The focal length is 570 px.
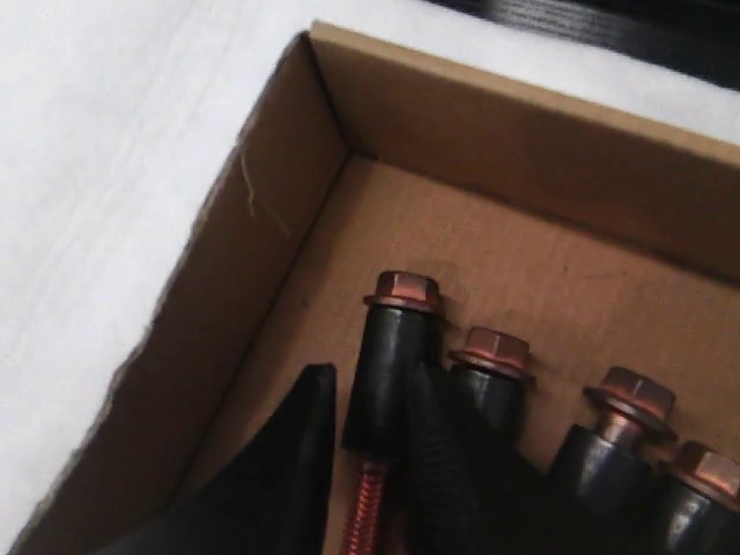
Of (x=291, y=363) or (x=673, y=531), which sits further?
(x=291, y=363)

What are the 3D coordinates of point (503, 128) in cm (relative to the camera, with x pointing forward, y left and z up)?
(12.4, -2.8, 2.7)

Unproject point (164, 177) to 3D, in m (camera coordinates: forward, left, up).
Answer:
(0.176, 0.065, 0.023)

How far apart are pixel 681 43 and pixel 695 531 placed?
120 millimetres

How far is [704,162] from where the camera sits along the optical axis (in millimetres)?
104

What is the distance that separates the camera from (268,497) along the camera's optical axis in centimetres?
7.6

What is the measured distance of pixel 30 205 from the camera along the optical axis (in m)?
0.180

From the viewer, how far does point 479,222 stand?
154 mm

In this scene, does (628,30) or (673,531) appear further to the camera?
(628,30)

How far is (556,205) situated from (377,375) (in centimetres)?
6.4

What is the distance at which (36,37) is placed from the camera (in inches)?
7.97

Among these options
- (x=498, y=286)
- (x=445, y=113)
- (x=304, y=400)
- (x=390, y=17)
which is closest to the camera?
(x=304, y=400)

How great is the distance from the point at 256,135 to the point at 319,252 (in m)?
0.047

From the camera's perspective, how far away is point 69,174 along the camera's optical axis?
182 millimetres

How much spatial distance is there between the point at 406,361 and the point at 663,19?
0.386 ft

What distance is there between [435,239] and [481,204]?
0.054 ft

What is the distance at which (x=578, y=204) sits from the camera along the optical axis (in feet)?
0.460

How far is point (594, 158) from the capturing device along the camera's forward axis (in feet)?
0.393

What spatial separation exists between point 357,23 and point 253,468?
13.7 centimetres

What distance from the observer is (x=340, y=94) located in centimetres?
13.7

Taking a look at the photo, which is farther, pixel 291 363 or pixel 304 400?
pixel 291 363

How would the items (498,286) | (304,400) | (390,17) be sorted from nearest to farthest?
(304,400) < (498,286) < (390,17)

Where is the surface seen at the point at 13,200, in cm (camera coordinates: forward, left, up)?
(18.2, 11.6, 1.6)
